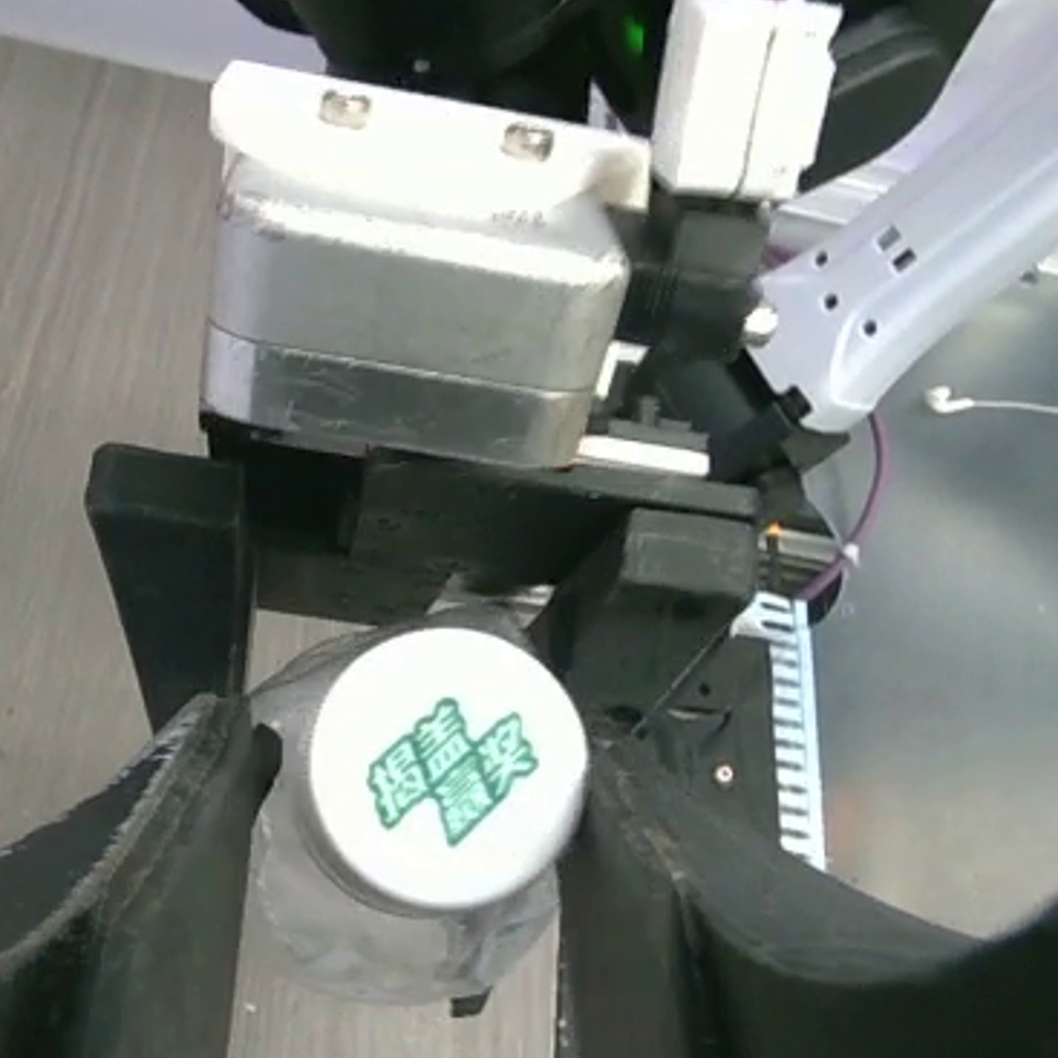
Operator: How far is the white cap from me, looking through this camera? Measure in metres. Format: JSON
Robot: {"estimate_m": 0.118}
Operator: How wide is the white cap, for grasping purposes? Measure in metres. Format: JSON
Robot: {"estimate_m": 0.029}
